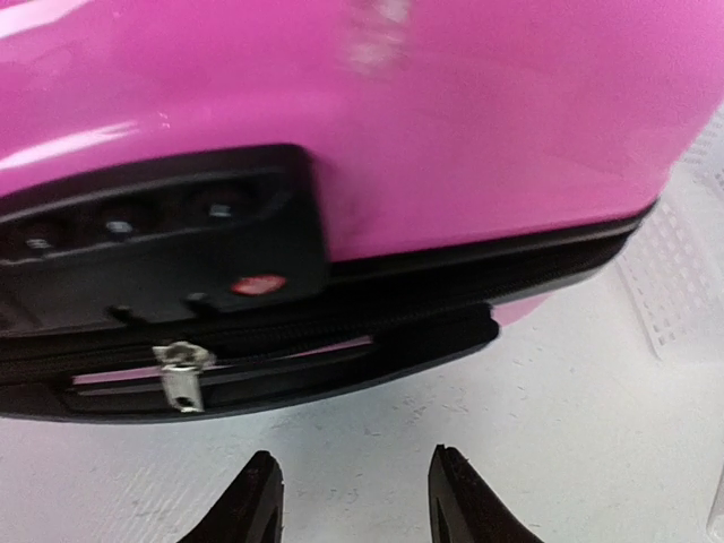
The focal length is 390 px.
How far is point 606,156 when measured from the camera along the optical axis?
8.4cm

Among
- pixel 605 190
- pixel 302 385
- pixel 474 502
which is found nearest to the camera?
pixel 474 502

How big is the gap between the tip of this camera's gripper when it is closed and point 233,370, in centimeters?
4.7

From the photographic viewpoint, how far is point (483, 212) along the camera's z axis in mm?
90

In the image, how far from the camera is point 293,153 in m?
0.060

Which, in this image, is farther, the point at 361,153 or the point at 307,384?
the point at 307,384

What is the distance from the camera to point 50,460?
6.62 inches

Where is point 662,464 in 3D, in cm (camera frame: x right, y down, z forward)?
(22.2, 13.8, 19.5)

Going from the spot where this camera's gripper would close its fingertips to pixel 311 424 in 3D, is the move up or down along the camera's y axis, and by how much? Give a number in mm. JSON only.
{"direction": "down", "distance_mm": 32}

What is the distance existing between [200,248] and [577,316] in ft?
0.872

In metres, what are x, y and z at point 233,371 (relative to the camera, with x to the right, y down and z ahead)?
(-0.037, 0.030, 0.112)

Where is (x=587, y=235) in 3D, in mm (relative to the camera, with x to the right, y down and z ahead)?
(75, -12, 110)

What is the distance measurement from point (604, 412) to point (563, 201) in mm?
199

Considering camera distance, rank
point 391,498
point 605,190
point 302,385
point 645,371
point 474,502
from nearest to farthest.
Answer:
point 474,502 < point 605,190 < point 302,385 < point 391,498 < point 645,371

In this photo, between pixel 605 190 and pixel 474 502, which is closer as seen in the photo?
pixel 474 502

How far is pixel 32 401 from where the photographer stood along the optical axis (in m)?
0.101

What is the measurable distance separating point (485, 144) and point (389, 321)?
0.057 meters

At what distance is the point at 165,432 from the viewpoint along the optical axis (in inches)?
7.47

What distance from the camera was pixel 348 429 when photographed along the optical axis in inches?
7.97

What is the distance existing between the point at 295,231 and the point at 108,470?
21.0 centimetres

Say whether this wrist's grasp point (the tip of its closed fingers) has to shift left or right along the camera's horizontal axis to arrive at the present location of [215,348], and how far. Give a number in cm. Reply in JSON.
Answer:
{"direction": "left", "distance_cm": 3.9}

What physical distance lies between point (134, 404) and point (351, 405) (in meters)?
0.124

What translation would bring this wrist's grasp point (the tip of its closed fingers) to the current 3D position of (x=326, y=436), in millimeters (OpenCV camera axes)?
(-16, 38, 106)

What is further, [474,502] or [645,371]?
[645,371]

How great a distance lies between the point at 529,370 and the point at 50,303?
24.6 centimetres

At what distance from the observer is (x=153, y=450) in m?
0.183

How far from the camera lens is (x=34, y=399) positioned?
10.1 centimetres
